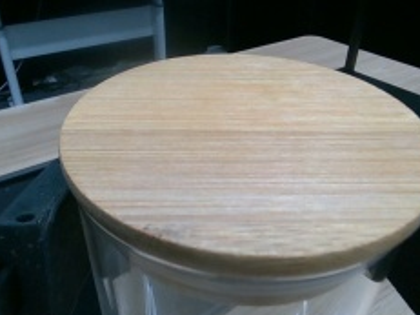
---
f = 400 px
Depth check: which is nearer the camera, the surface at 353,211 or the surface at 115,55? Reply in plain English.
In the comparison between the surface at 353,211 and the surface at 115,55, the closer to the camera is the surface at 353,211.
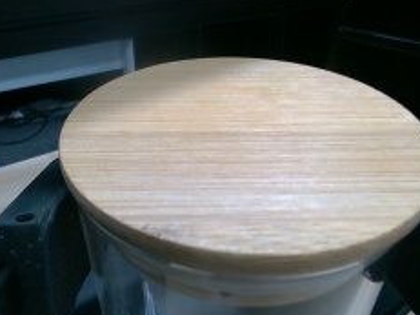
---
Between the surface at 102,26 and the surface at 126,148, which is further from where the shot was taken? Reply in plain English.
In this photo, of the surface at 126,148 and the surface at 102,26, the more distant one is the surface at 102,26.
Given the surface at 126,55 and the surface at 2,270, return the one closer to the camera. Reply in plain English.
When the surface at 126,55 and the surface at 2,270 are compared by distance to the camera, the closer is the surface at 2,270.
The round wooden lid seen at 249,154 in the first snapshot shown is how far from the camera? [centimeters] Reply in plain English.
The round wooden lid seen at 249,154 in the first snapshot shown has a depth from the camera of 7.4 cm.
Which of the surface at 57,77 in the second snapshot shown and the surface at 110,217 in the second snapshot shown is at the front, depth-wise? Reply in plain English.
Checking the surface at 57,77 in the second snapshot shown against the surface at 110,217 in the second snapshot shown, the one with less depth is the surface at 110,217 in the second snapshot shown.
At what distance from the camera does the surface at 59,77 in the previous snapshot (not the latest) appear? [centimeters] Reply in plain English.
The photo places the surface at 59,77 in the previous snapshot (not the latest) at a depth of 217.6 cm.
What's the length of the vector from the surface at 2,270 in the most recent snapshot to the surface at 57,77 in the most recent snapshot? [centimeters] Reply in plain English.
distance from the surface at 2,270 in the most recent snapshot to the surface at 57,77 in the most recent snapshot is roughly 196.0 cm
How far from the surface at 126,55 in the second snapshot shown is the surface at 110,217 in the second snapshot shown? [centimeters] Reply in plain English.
The Euclidean distance from the surface at 110,217 in the second snapshot shown to the surface at 126,55 in the second snapshot shown measures 208.0 cm.
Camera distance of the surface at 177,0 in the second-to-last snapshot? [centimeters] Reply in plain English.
The surface at 177,0 in the second-to-last snapshot appears at a camera distance of 230.9 cm.
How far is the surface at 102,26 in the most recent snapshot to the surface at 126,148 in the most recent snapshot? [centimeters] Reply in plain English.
Straight-line distance, the surface at 102,26 in the most recent snapshot to the surface at 126,148 in the most recent snapshot: 19.3 cm.
